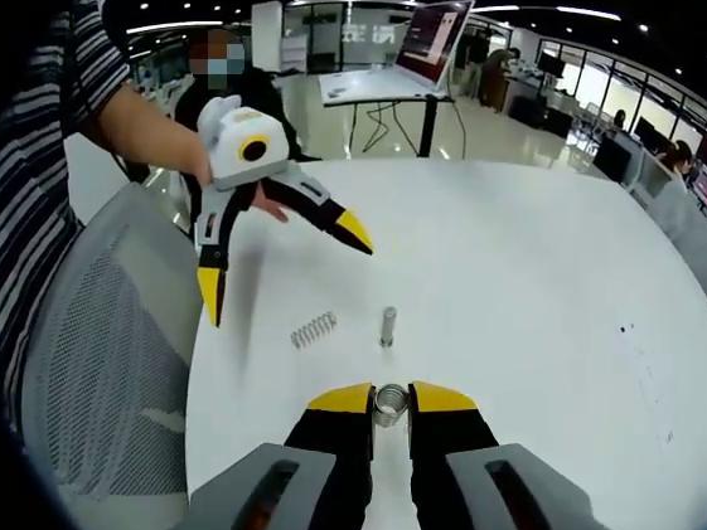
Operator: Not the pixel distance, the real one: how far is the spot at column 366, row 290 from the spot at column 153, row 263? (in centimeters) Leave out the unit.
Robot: 27
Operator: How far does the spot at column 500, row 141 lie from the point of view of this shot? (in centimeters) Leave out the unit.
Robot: 273
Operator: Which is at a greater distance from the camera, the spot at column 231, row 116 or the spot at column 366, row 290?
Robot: spot at column 366, row 290
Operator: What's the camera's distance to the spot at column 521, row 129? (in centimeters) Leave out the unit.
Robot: 327
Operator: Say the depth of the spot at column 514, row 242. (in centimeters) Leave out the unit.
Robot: 37
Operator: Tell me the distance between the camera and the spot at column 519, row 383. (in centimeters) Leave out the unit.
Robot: 22
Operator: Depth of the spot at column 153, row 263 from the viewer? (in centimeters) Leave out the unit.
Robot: 26
